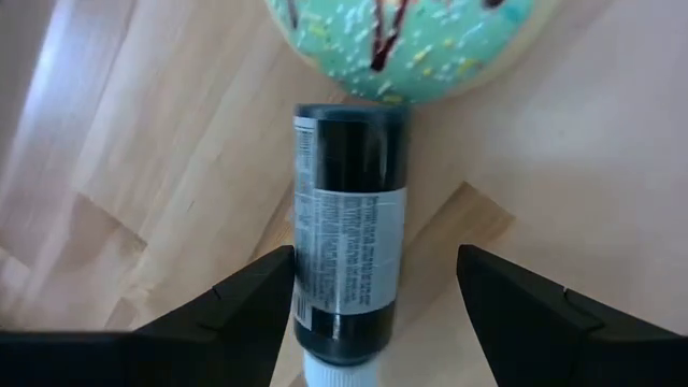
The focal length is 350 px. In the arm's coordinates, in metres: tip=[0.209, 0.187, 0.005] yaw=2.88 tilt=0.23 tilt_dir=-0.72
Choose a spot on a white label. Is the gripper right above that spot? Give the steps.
White label: pixel (347, 224)
Where the gripper would land: (379, 257)
Offset right in the picture: about -0.007 m
Offset up in the picture: about 0.015 m
Picture right, in the arm's axes = (cos(yaw), sin(yaw)) = (cos(2.88), sin(2.88)) = (-0.966, 0.259)
Picture up, in the arm's axes = (-sin(yaw), cos(yaw)) = (-0.259, -0.966)
Move = offset right * picture right + offset up * picture up = -0.007 * (-0.966, 0.259) + 0.015 * (-0.259, -0.966) = (0.003, -0.016) m
Goal = tip + move = (0.209, 0.187) + (0.003, -0.016) = (0.212, 0.171) m
Length of the move = sqrt(0.003^2 + (-0.016)^2) = 0.016 m
Lined up (within 0.02 m)? 0.016 < 0.02, so yes
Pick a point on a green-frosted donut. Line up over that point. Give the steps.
Green-frosted donut: pixel (402, 49)
Where the gripper would land: (379, 257)
Offset right in the picture: about 0.006 m
Offset up in the picture: about 0.059 m
Picture right, in the arm's axes = (cos(yaw), sin(yaw)) = (cos(2.88), sin(2.88)) = (-0.966, 0.259)
Picture up, in the arm's axes = (-sin(yaw), cos(yaw)) = (-0.259, -0.966)
Move = offset right * picture right + offset up * picture up = 0.006 * (-0.966, 0.259) + 0.059 * (-0.259, -0.966) = (-0.021, -0.055) m
Goal = tip + move = (0.209, 0.187) + (-0.021, -0.055) = (0.188, 0.132) m
Length of the move = sqrt((-0.021)^2 + (-0.055)^2) = 0.059 m
Lined up already (within 0.02 m)? 0.059 >= 0.02, so no
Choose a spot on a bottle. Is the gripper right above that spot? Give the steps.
Bottle: pixel (352, 138)
Where the gripper would land: (379, 257)
Offset right in the picture: about -0.006 m
Offset up in the picture: about 0.038 m
Picture right, in the arm's axes = (cos(yaw), sin(yaw)) = (cos(2.88), sin(2.88)) = (-0.966, 0.259)
Picture up, in the arm's axes = (-sin(yaw), cos(yaw)) = (-0.259, -0.966)
Move = offset right * picture right + offset up * picture up = -0.006 * (-0.966, 0.259) + 0.038 * (-0.259, -0.966) = (-0.004, -0.038) m
Goal = tip + move = (0.209, 0.187) + (-0.004, -0.038) = (0.205, 0.149) m
Length of the move = sqrt((-0.004)^2 + (-0.038)^2) = 0.038 m
Lined up (within 0.02 m)? 0.038 >= 0.02, so no
